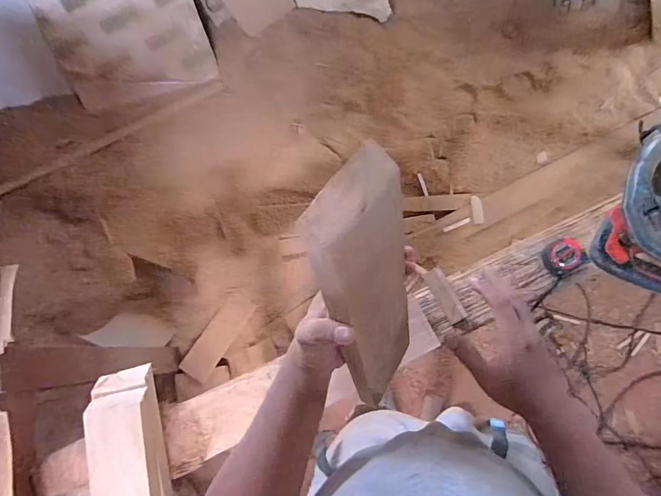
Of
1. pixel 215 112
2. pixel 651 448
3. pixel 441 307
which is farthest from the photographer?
pixel 215 112

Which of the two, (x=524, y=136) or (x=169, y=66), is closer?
(x=524, y=136)

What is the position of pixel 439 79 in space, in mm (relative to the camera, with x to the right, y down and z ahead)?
(490, -731, 1718)

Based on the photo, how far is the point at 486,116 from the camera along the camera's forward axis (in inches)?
62.82

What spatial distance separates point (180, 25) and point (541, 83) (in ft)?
4.935

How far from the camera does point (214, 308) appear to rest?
163.6 centimetres

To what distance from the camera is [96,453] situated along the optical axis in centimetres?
71.4

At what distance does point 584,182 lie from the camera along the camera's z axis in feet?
5.196

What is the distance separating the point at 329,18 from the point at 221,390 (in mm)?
1565

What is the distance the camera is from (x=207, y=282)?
1.641 m

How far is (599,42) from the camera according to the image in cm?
162.0

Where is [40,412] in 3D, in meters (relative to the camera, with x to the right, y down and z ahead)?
(-0.575, 0.334, 0.814)

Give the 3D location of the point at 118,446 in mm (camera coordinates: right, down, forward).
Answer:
(-387, 371, 735)

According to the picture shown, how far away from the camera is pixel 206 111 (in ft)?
6.106

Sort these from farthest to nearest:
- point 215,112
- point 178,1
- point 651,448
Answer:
point 215,112 > point 178,1 > point 651,448

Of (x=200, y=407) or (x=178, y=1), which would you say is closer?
(x=200, y=407)

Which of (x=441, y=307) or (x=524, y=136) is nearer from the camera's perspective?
(x=441, y=307)

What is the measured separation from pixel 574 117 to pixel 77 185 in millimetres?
2112

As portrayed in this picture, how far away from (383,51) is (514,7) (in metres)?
0.602

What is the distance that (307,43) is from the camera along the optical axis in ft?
5.799

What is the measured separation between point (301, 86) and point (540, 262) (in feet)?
4.690

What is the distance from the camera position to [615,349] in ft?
4.521

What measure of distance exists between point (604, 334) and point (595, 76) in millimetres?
1078
